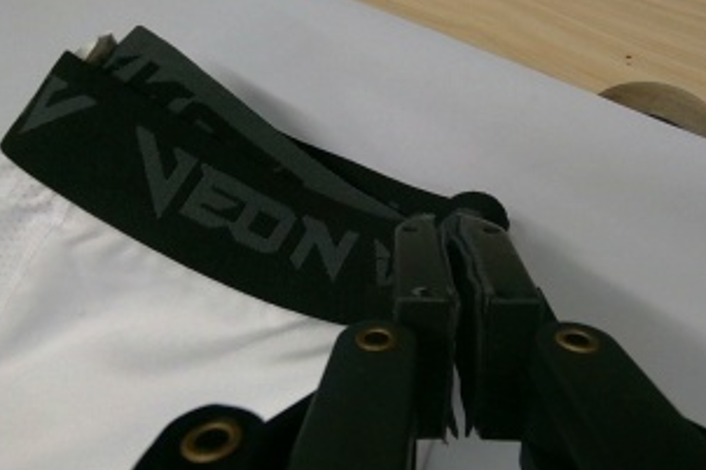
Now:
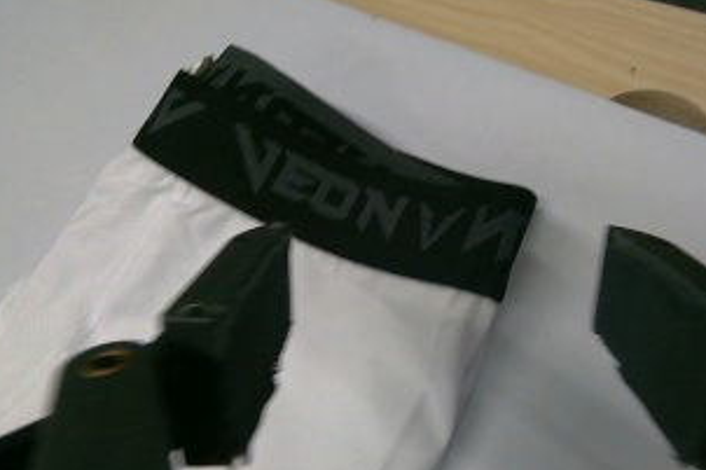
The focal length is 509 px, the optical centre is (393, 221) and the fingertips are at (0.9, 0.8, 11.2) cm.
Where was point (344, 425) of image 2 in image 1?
out of view
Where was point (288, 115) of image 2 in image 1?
[209, 124]
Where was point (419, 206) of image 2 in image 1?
[372, 244]
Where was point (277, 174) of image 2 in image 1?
[188, 193]
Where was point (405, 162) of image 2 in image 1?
[354, 192]
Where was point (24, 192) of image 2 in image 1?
out of view
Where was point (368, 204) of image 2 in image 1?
[306, 236]
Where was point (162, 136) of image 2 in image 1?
[38, 139]
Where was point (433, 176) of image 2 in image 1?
[389, 209]
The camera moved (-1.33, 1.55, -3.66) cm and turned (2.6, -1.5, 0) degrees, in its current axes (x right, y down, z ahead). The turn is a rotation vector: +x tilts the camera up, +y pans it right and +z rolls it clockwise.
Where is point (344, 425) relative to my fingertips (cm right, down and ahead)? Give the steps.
Same point in image 1: out of view, so can't triangulate
Depth by eye ≈ 15.8 cm
Right of the camera = (x - centre x) · depth / focal length = (344 - 393) · 15.8 / 509 = -1.5 cm
Down from the camera = (y - centre y) · depth / focal length = (425 - 221) · 15.8 / 509 = 6.3 cm
Offset = (right, down, depth) - fingertips = (-1.5, 6.3, 15.8) - (0.9, 0.8, 11.2) = (-2.4, 5.5, 4.6) cm
Between the fingers? no
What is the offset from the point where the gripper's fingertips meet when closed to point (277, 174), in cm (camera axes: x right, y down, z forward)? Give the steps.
Same point in image 1: (188, 193)
Lens distortion: small
Without the rotation = (188, 193) rotated by (-2.6, 1.5, 0) degrees = (204, 216)
Shift in x = 204 - 277 = -73 px
Pixels from centre = 204 - 393 = -189 px
Depth = (focal length · move right - pixels from centre · move ahead) / shift = (509 · (-1.33) - (-189) · (-3.66)) / (-73) = (-676.97 - 691.74) / (-73) = -1368.71 / (-73) = 18.7 cm
Right of the camera = (x - centre x) · depth / focal length = (277 - 393) · 18.7 / 509 = -4.3 cm
Down from the camera = (y - centre y) · depth / focal length = (174 - 221) · 18.7 / 509 = -1.7 cm
Offset = (right, down, depth) - fingertips = (-4.3, -1.7, 18.7) - (0.9, 0.8, 11.2) = (-5.2, -2.5, 7.5) cm
Between the fingers? no
